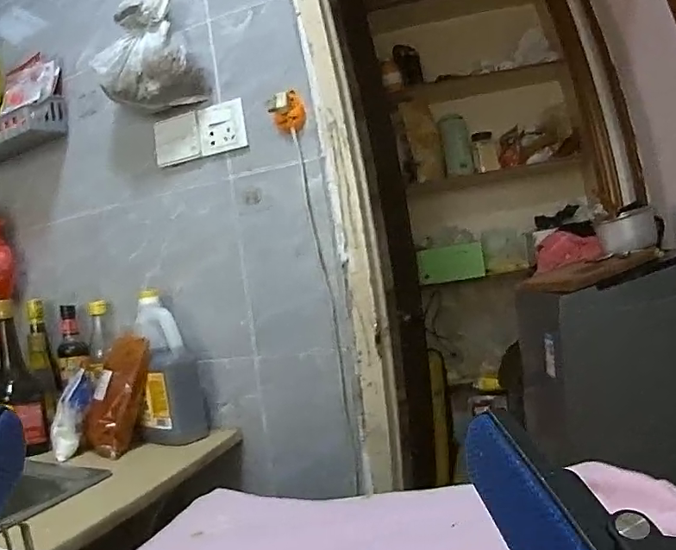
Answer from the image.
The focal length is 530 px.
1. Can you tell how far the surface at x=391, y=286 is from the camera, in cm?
90.7
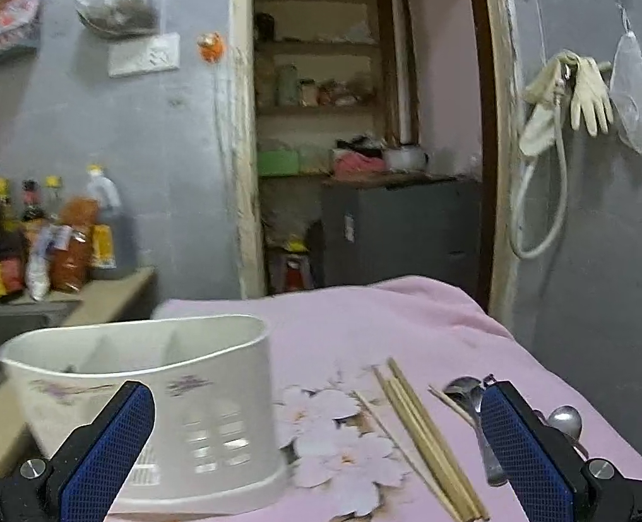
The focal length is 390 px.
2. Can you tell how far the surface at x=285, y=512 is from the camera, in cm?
22.6
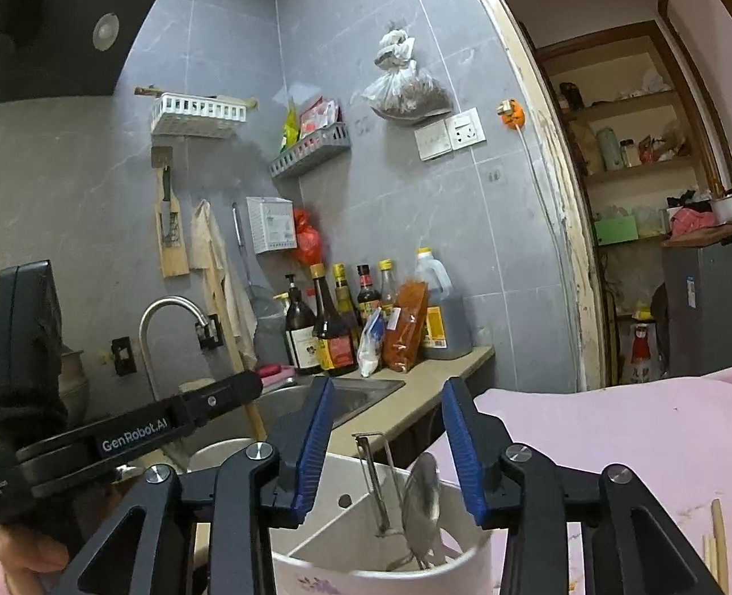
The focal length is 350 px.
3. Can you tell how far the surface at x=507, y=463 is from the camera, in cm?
7.4
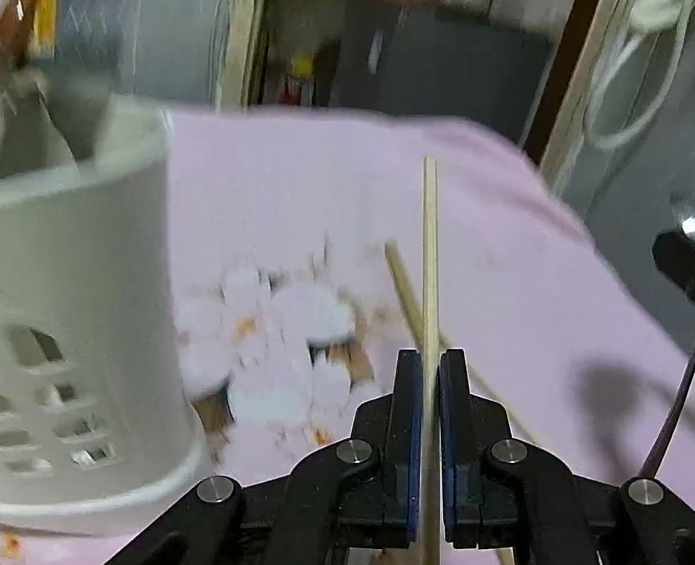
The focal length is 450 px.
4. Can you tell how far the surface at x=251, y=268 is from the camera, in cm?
25.6
